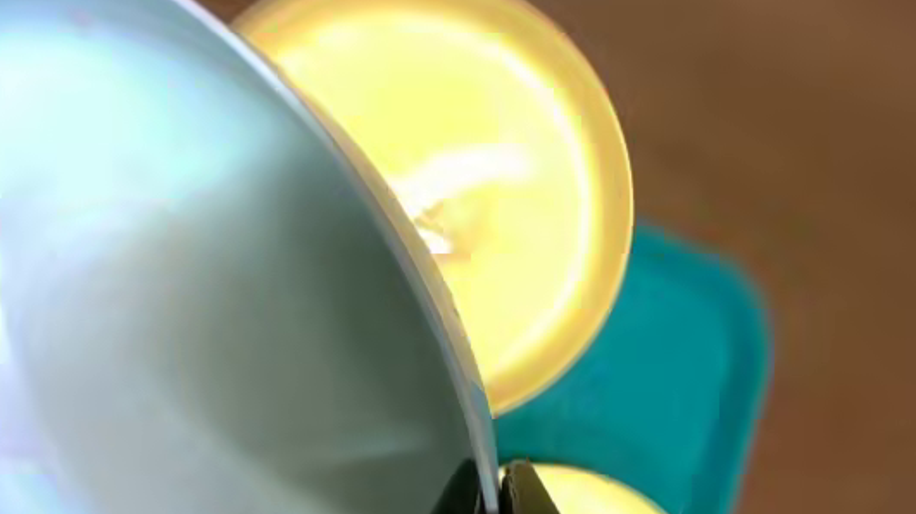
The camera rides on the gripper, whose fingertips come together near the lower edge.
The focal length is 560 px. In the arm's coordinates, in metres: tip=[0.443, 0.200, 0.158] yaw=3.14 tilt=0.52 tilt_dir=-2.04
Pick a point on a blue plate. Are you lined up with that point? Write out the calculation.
Blue plate: at (646, 416)
Going straight down, the gripper lands at: (405, 373)
Error right in the picture ≈ 0.117 m
Error up in the picture ≈ -0.024 m
Picture right, in the arm's axes = (cos(yaw), sin(yaw)) = (cos(3.14), sin(3.14)) = (-1.000, 0.002)
Picture up, in the arm's axes = (-sin(yaw), cos(yaw)) = (-0.002, -1.000)
Move = error right × picture right + error up × picture up = 0.117 × (-1.000, 0.002) + (-0.024) × (-0.002, -1.000) = (-0.117, 0.024) m
Target = tip + move = (0.443, 0.200) + (-0.117, 0.024) = (0.326, 0.224) m
Length of the move = √((-0.117)² + 0.024²) = 0.119 m
Lined up (within 0.02 m)? 0.119 ≥ 0.02, so no
